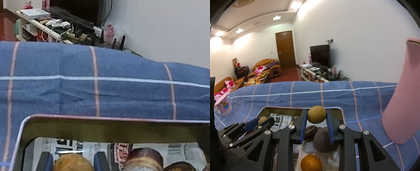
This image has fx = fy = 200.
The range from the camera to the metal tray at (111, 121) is 163 mm.
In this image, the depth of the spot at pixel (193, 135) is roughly 195 mm.
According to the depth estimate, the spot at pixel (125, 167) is 148 mm from the camera.
